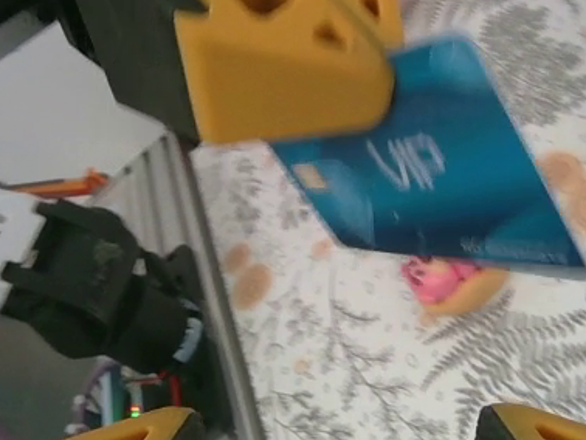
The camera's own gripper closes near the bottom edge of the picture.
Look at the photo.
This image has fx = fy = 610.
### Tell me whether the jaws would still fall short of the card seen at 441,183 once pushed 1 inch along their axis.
Yep.

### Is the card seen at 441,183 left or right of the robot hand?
Right.

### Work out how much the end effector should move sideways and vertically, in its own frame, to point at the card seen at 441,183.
2.1 cm right, 2.2 cm up.

